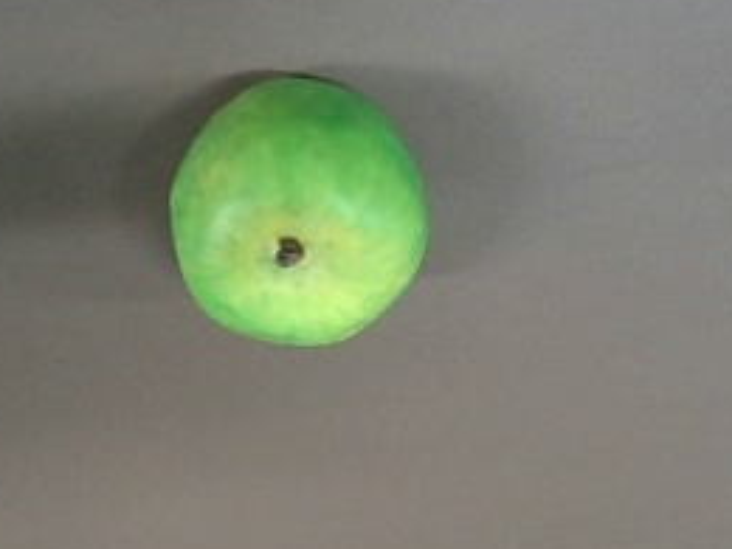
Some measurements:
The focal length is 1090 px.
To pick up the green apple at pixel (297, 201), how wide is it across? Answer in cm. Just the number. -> 8.0
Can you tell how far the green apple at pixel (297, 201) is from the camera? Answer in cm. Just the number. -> 30.8
